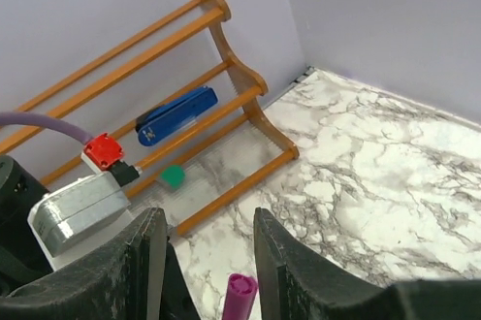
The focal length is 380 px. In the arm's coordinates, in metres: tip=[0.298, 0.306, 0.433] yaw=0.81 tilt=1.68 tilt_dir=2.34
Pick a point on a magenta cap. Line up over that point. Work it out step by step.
Magenta cap: pixel (242, 286)
Spot straight below the gripper: below the image
Offset right in the image ≈ 0.005 m
Offset up in the image ≈ -0.016 m (as if seen from straight overhead; perspective puts the point's pixel above the landing spot)
Image right, in the arm's axes = (cos(yaw), sin(yaw)) = (cos(0.81), sin(0.81)) = (0.689, 0.724)
Image up, in the arm's axes = (-sin(yaw), cos(yaw)) = (-0.724, 0.689)
Move = offset right · image right + offset up · image up = 0.005 · (0.689, 0.724) + (-0.016) · (-0.724, 0.689) = (0.015, -0.007) m
Goal = tip + move = (0.298, 0.306) + (0.015, -0.007) = (0.313, 0.299) m
Distance to move = √(0.015² + (-0.007)²) = 0.017 m
Lined up to begin with (within 0.02 m)? 0.017 < 0.02, so yes
